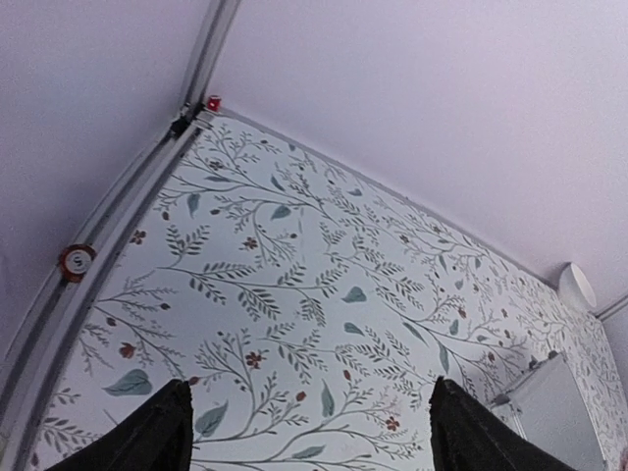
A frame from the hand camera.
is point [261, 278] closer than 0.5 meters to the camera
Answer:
Yes.
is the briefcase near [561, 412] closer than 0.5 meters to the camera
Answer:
Yes.
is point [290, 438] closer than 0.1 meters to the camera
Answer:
No.
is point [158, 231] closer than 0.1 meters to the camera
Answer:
No.
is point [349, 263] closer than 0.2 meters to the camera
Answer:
No.
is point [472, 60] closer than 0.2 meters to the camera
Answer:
No.
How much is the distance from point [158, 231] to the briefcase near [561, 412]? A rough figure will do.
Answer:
0.48 meters.
